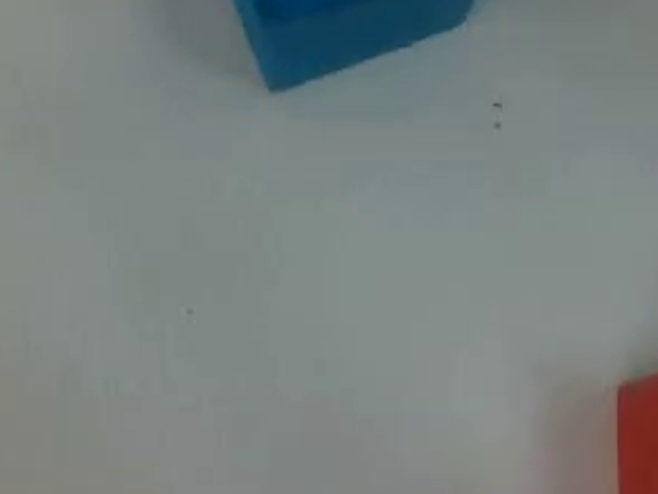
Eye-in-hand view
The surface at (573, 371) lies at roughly 0.313 m from the camera.
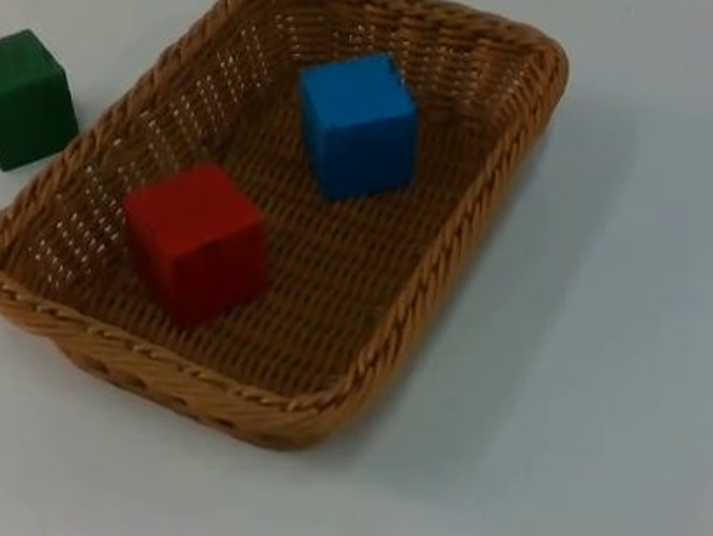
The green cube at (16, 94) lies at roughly 0.569 m from the camera.
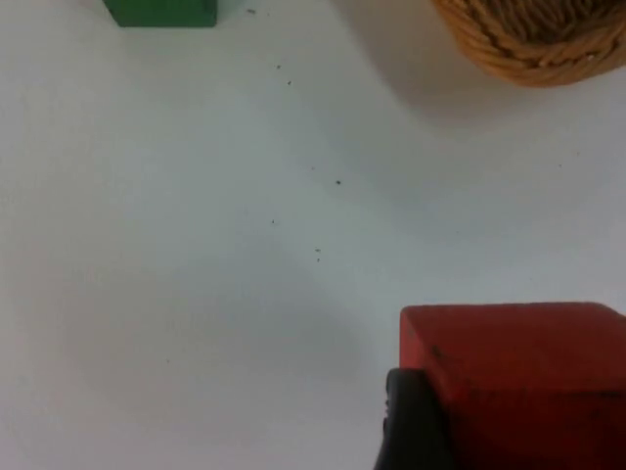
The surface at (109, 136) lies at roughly 0.296 m from the camera.
